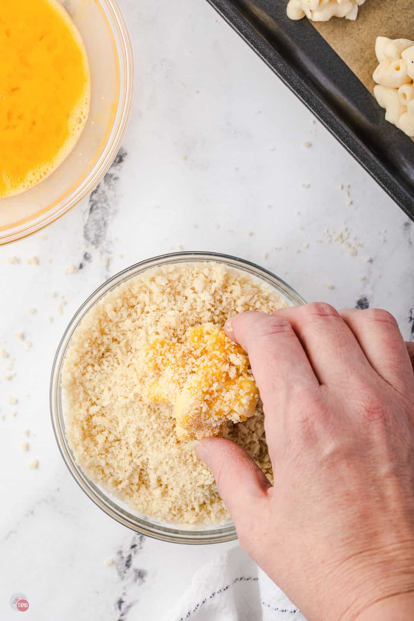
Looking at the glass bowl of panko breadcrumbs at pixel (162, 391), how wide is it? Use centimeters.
12.3
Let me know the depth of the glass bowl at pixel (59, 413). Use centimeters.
35.7
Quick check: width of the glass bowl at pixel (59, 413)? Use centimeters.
12.5
